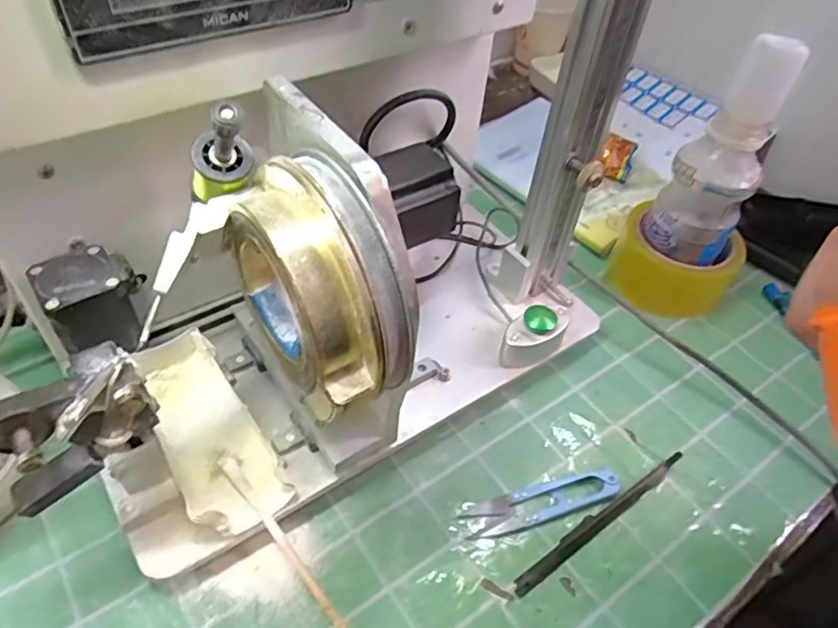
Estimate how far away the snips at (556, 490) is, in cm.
37.9
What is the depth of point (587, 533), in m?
0.368
